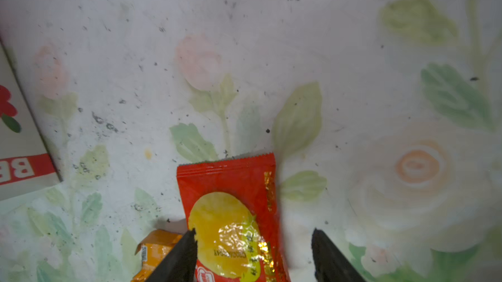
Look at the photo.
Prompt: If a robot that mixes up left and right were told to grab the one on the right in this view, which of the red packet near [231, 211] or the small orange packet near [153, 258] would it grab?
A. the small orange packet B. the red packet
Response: A. the small orange packet

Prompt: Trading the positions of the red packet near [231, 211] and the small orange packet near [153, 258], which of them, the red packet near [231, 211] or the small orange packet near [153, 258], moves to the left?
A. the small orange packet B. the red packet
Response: B. the red packet

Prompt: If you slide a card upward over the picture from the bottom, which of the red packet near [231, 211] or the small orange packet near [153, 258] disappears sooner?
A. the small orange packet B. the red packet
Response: A. the small orange packet

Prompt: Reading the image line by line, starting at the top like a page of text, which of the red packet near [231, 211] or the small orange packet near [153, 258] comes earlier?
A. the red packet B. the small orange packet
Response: A. the red packet

